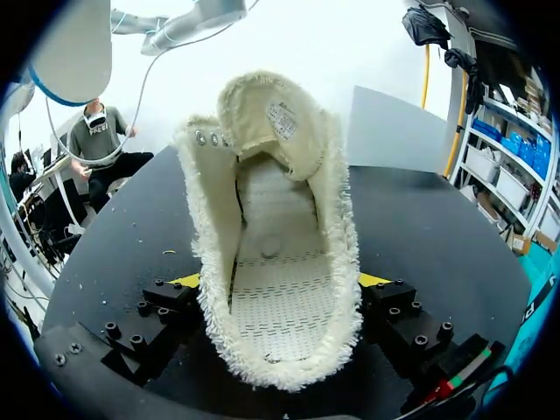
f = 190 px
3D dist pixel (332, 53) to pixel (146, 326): 155.1 centimetres.
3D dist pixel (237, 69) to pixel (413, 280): 145.7 centimetres.
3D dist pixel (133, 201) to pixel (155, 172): 9.0 centimetres.
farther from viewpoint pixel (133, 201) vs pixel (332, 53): Pixel (332, 53).
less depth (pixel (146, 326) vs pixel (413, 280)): Pixel (146, 326).
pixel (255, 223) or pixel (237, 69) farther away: Pixel (237, 69).
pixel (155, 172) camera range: 26.0 centimetres.
